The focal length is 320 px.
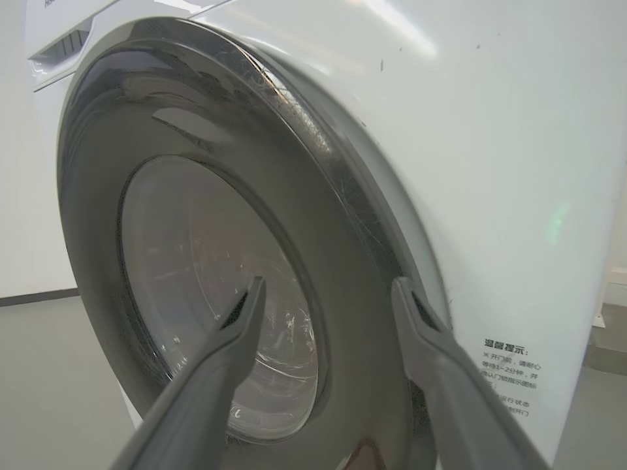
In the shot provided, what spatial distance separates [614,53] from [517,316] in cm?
13.7

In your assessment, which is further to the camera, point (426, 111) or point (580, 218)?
point (426, 111)

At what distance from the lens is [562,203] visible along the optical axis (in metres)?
0.16

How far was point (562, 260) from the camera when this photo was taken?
16.7 cm

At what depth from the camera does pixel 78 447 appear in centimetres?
72.6

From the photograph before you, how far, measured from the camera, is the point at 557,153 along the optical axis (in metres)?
0.16

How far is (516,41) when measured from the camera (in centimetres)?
15.7

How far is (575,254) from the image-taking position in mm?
163

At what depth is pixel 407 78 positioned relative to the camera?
0.19 metres

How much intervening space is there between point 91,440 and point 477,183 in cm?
100.3

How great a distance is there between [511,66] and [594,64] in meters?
0.03

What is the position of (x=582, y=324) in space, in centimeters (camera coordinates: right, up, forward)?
(14.8, -4.9, 16.7)

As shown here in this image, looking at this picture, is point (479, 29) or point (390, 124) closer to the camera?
point (479, 29)

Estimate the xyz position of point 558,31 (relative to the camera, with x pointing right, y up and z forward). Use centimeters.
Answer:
(11.2, 9.4, 14.7)

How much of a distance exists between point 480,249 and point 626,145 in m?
0.08

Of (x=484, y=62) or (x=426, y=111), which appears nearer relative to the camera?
(x=484, y=62)

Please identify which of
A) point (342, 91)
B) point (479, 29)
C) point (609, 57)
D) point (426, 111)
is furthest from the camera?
point (342, 91)

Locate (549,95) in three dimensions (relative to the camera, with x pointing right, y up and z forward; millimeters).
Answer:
(114, 67, 154)

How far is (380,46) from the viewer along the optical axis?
194mm

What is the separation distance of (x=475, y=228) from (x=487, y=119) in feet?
0.20

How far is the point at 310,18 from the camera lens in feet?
0.70

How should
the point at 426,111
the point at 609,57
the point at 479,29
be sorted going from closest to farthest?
the point at 609,57, the point at 479,29, the point at 426,111

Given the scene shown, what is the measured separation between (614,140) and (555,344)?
113 mm
